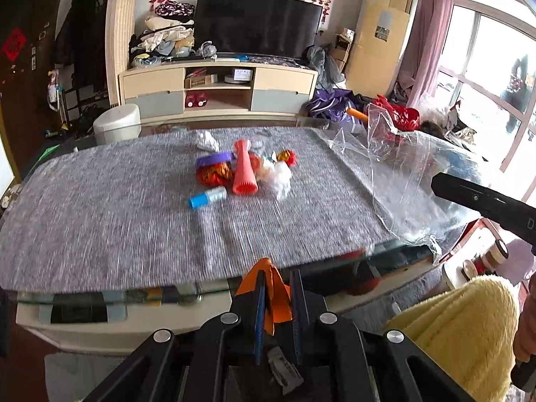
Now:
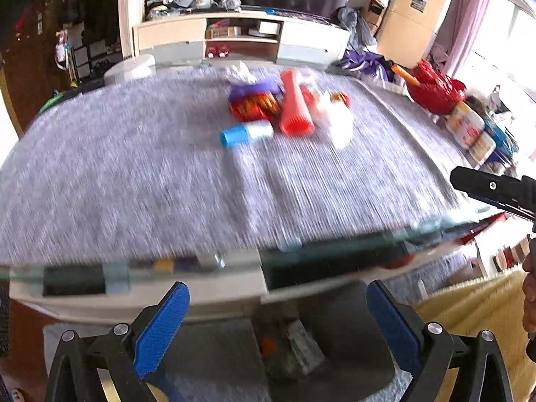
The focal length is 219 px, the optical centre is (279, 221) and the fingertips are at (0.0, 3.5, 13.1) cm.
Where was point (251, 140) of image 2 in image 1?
[211, 202]
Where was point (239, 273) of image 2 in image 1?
[213, 304]
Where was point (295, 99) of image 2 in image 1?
[243, 167]
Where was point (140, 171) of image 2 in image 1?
[133, 227]
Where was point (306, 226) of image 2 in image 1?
[246, 265]
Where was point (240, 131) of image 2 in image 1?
[202, 197]
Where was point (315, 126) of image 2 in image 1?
[261, 186]
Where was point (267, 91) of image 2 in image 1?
[222, 162]
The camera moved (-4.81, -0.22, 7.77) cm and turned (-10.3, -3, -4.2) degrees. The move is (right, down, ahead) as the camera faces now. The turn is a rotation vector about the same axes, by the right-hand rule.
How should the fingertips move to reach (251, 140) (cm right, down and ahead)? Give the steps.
In image 1: (211, 202)
Lens distortion: small
Without the rotation = (211, 202) rotated by (10.3, 3, 4.2) degrees = (224, 157)
Disparity in x = 224 - 251 = -27 px
Pixels from centre = 224 - 279 = -55 px
Depth = (focal length × move right - pixels from centre × move ahead) / disparity = (219 × (-4.81) - (-55) × 7.77) / (-27) = (-1053.39 - (-427.35)) / (-27) = -626.04 / (-27) = 23.2 cm
Right of the camera ≈ -3.1 cm
Down from the camera ≈ -9.1 cm
From the fingertips = (right, down, depth) - fingertips = (-3.1, -9.1, 23.2) - (0.0, 3.5, 13.1) = (-3.1, -12.6, 10.1) cm
Would the fingertips close on that exact spot? no
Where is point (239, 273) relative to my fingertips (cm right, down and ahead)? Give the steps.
In image 1: (213, 304)
Lens distortion: too large to triangulate
Depth ≈ 31.3 cm
Right of the camera ≈ -6.0 cm
Down from the camera ≈ 7.7 cm
From the fingertips = (right, down, depth) - fingertips = (-6.0, 7.7, 31.3) - (0.0, 3.5, 13.1) = (-6.0, 4.2, 18.2) cm
Would the fingertips close on that exact spot? no
